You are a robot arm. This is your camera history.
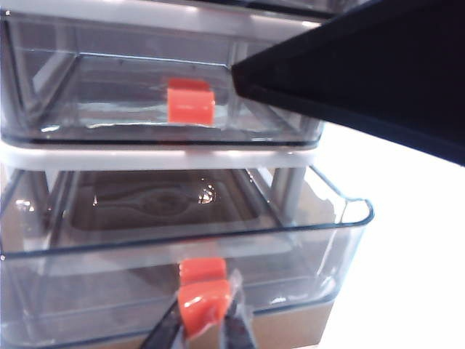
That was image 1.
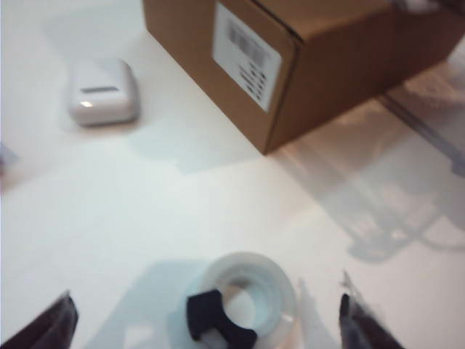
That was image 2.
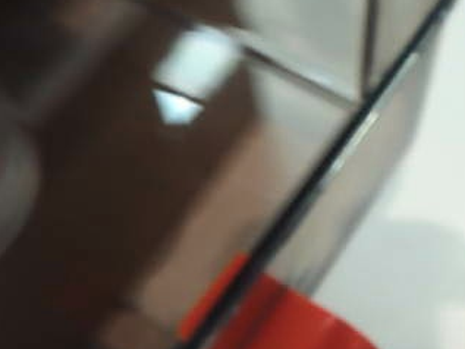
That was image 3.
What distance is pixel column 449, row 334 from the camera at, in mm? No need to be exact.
201 millimetres.
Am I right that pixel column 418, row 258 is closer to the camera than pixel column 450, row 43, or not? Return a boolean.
True
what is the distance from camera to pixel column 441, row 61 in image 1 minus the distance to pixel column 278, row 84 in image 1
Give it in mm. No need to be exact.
-30 millimetres.
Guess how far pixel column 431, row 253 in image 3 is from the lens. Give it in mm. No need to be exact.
215 millimetres.
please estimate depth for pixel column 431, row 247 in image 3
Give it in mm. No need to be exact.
216 millimetres.
